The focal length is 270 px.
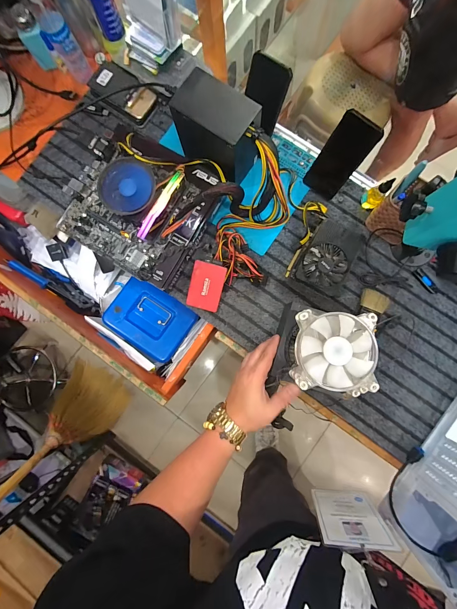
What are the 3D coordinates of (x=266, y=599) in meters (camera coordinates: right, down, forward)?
(0.035, 0.272, 0.245)

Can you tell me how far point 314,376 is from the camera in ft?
1.360

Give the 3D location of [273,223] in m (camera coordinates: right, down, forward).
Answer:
(0.099, -0.177, 0.582)

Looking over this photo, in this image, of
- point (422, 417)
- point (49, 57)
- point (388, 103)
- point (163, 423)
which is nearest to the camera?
point (422, 417)

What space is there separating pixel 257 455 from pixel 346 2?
1862 millimetres

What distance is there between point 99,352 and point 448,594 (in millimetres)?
699

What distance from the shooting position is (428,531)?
0.521m

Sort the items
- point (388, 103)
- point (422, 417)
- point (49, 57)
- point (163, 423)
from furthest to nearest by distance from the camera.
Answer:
point (163, 423) → point (388, 103) → point (49, 57) → point (422, 417)

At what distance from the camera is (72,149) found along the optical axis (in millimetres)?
625

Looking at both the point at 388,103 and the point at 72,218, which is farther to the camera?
the point at 388,103

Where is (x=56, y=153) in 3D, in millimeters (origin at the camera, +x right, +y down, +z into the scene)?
(-409, -360, 636)

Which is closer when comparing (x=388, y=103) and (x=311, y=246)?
(x=311, y=246)

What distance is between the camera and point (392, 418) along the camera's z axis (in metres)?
0.556

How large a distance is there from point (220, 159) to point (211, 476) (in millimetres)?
553

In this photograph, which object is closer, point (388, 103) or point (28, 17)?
point (28, 17)

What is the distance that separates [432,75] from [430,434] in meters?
0.832

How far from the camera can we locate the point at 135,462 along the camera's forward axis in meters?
1.288

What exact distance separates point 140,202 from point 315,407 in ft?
1.788

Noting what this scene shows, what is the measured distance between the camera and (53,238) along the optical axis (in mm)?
723

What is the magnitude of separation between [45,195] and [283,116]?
1084 millimetres

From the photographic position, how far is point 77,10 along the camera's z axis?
0.573 meters

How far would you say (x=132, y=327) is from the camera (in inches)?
26.12

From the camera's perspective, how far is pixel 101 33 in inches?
23.92
